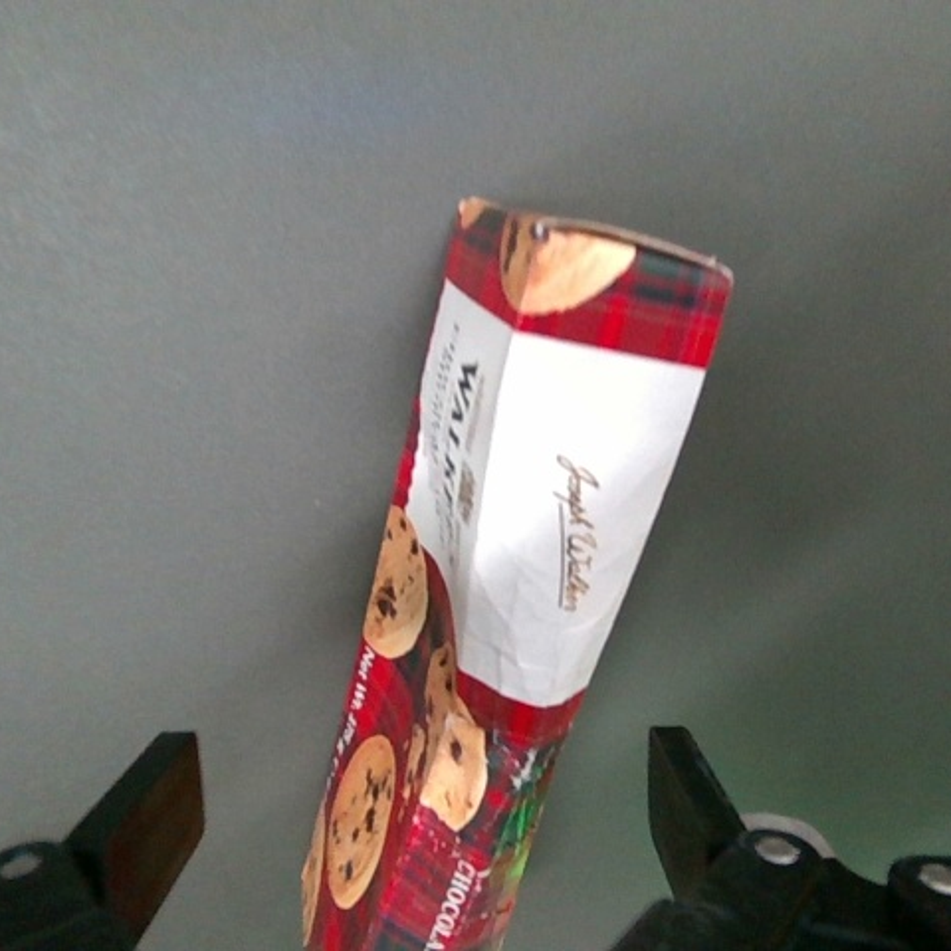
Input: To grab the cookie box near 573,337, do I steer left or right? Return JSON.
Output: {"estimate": "right"}
